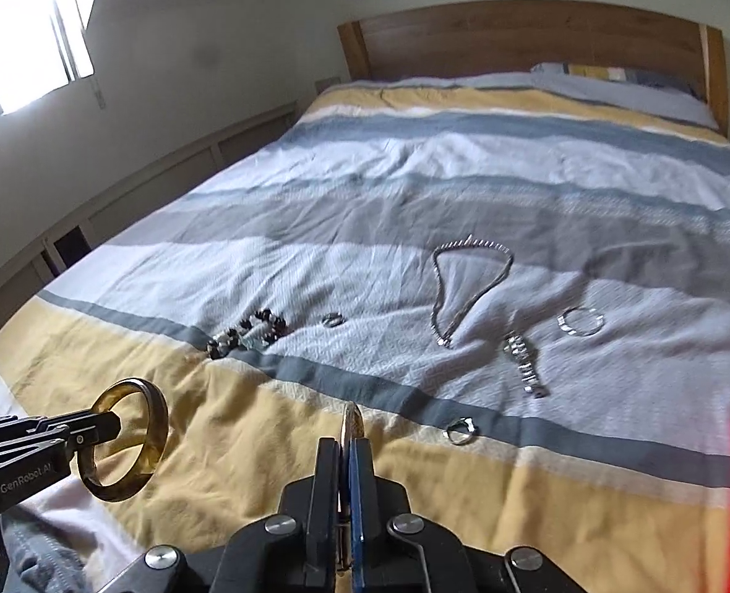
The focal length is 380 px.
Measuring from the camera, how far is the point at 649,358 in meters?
0.24

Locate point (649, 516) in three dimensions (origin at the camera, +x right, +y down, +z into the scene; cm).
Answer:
(16.9, 11.7, 14.7)

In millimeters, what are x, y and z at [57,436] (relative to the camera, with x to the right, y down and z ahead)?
(-156, 65, 137)

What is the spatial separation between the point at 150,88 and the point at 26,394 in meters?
1.50

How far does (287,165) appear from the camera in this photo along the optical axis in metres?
0.94

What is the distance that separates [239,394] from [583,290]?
320 millimetres

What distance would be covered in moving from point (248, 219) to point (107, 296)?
0.27m

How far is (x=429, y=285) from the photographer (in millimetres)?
362

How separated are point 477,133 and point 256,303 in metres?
0.73

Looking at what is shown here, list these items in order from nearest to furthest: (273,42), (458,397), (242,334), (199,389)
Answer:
(458,397)
(199,389)
(242,334)
(273,42)

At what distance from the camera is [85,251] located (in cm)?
120.6

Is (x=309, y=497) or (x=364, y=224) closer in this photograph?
(x=309, y=497)

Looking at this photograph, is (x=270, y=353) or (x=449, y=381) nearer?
(x=449, y=381)

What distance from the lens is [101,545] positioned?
0.578ft

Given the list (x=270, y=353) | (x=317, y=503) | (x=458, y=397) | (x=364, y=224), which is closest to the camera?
(x=317, y=503)

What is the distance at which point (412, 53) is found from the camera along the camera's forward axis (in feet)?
5.20

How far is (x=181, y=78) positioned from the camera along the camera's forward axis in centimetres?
142.8

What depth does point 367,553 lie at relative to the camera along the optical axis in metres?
0.07

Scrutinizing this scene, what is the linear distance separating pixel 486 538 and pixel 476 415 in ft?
0.28

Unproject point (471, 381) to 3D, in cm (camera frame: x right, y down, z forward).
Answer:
(7.7, 6.0, 26.3)

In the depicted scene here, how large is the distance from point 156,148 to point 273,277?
1.43 metres

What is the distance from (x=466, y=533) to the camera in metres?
0.17

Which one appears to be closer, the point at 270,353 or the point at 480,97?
the point at 270,353
